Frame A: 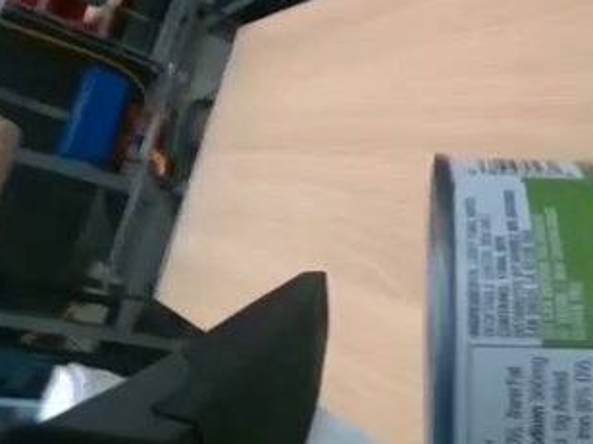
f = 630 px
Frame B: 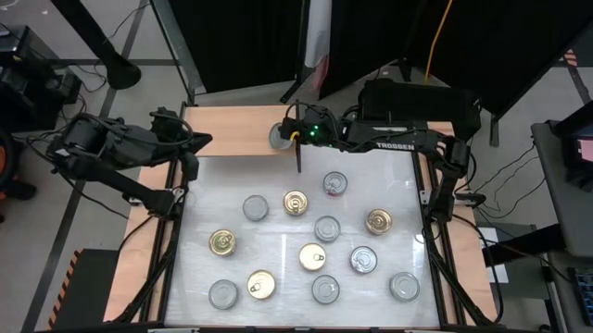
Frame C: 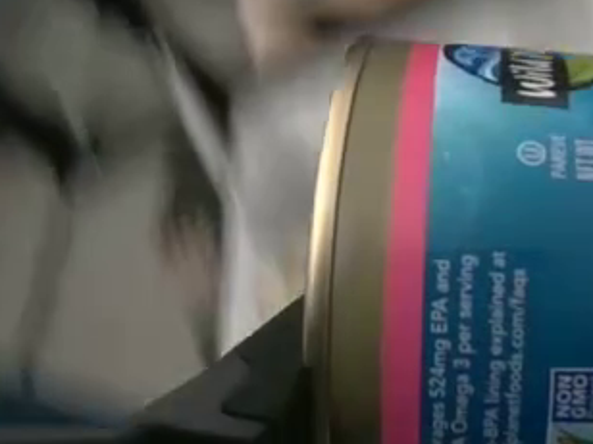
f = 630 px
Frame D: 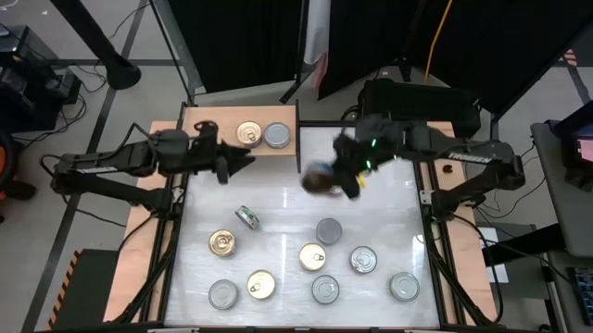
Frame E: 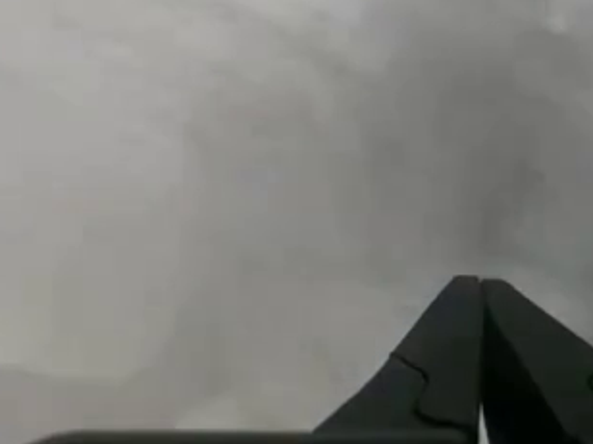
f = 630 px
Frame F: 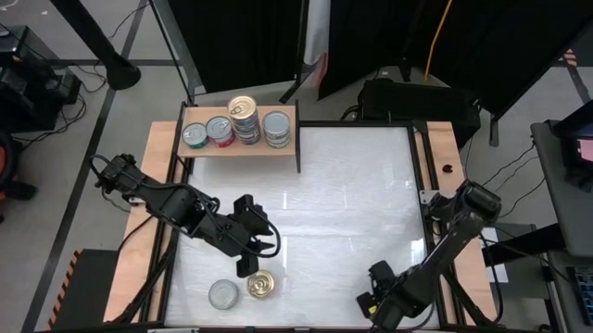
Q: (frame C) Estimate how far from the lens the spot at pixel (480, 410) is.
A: About 0.068 meters from the camera.
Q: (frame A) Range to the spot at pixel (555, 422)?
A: Roughly 0.078 meters.
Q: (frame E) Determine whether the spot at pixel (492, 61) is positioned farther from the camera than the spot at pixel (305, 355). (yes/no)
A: No.
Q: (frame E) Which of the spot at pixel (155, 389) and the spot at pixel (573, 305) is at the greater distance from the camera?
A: The spot at pixel (155, 389) sits farther back.
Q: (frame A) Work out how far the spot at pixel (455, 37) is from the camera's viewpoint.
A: Roughly 0.231 meters from the viewpoint.
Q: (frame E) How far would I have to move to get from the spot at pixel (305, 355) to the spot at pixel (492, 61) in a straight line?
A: I get 0.069 meters.
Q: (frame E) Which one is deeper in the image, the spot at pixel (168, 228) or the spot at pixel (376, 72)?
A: That's the spot at pixel (168, 228).
